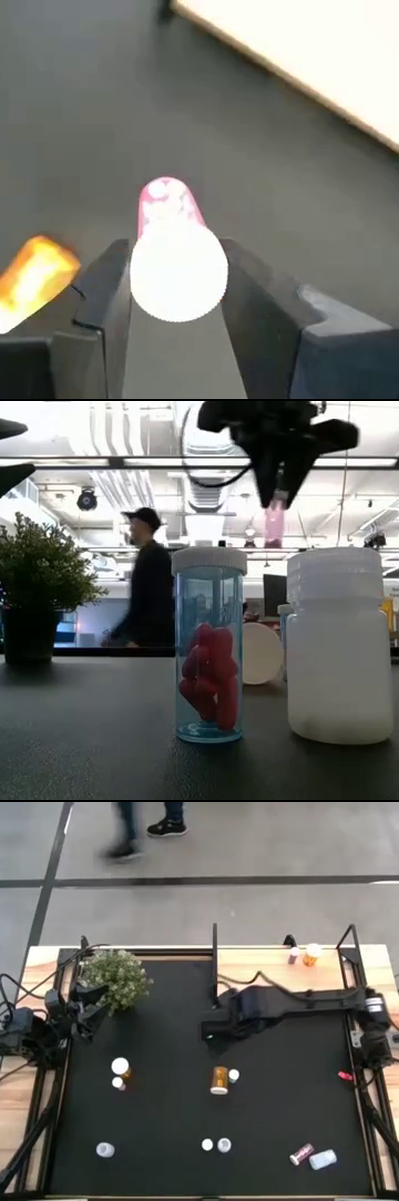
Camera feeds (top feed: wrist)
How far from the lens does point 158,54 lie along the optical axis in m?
0.282

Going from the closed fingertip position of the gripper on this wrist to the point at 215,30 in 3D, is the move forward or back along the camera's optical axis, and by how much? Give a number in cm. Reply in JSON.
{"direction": "forward", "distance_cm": 14.0}

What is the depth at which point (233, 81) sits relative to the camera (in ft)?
0.979

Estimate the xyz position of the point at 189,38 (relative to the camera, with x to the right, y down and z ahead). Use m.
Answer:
(-0.009, -0.128, 0.287)

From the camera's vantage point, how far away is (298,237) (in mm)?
321

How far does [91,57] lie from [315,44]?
16.4cm

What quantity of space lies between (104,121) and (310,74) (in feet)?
0.503

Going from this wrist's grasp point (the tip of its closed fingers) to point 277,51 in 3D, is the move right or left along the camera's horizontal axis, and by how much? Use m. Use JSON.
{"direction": "right", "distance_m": 0.058}

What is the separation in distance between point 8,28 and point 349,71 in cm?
25.3

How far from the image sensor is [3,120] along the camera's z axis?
25.7 cm

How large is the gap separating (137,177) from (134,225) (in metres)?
0.038

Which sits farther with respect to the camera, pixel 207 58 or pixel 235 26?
pixel 207 58

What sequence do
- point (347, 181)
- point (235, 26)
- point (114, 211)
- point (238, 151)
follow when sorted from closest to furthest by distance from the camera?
point (235, 26)
point (114, 211)
point (238, 151)
point (347, 181)

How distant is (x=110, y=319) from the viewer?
67 mm

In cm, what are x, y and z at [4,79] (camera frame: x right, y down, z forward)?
(-14.7, -9.2, 25.5)

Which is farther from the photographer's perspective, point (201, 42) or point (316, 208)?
point (316, 208)

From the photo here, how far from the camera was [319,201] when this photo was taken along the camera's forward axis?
0.324 meters

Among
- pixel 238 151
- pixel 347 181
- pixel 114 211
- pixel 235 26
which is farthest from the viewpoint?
pixel 347 181

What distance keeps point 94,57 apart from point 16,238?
6.06 inches

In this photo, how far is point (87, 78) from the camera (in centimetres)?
27.0

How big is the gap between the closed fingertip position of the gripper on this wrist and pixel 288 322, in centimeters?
4.9

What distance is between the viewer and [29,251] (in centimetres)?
24.5

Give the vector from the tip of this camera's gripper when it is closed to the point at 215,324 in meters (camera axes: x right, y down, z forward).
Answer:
(0.018, 0.087, 0.199)

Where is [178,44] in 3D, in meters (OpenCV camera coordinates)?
(-0.017, -0.124, 0.286)

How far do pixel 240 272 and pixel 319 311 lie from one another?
22 mm

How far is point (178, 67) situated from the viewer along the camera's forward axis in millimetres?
287

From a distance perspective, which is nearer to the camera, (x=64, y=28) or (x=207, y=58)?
(x=64, y=28)
